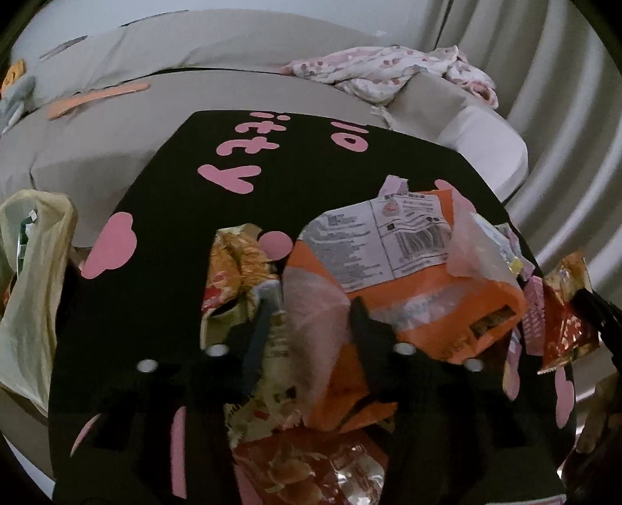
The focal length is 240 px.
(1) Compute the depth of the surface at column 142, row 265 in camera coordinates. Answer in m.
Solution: Depth: 0.149 m.
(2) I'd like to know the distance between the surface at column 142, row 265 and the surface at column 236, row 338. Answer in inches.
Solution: About 4.8 in.
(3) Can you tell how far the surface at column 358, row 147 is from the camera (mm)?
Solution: The depth is 311 mm.
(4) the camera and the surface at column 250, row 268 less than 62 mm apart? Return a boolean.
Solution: false
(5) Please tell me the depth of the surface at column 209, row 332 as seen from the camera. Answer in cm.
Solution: Roughly 11.0 cm from the viewpoint.
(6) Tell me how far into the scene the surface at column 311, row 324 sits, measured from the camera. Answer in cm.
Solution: Roughly 10.8 cm.
